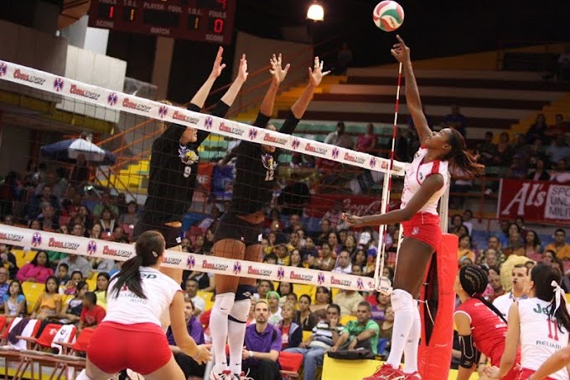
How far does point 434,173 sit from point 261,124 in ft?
6.67

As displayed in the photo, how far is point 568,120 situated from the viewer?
70.4 ft

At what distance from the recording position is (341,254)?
1470 centimetres

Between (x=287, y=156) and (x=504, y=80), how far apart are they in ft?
26.6

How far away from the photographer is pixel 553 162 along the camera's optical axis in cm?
1905

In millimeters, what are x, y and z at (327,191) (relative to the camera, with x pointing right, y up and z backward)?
(921, -27, -19562)

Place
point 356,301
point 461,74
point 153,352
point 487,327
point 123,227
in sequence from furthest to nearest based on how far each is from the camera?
point 461,74 > point 123,227 > point 356,301 > point 487,327 > point 153,352

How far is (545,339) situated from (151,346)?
2.82m

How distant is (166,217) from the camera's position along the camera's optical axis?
27.6 feet

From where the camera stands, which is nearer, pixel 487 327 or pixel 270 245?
pixel 487 327

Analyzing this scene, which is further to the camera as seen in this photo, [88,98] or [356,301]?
[356,301]

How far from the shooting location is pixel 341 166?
20.3 m

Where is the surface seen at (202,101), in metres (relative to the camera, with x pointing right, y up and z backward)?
(-0.78, 0.83, -8.48)

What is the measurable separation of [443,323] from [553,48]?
62.8ft

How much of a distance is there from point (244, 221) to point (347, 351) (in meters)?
3.62

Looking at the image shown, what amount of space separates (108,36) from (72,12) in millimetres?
6442

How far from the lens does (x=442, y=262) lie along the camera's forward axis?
8.16m

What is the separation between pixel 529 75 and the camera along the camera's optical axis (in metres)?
25.2

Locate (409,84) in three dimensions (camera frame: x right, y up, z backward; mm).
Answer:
(1160, 988, -8375)

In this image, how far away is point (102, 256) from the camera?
816cm

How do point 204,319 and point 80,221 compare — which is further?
point 80,221

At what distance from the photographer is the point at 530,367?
653cm

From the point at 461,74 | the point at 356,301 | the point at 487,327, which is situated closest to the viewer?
the point at 487,327
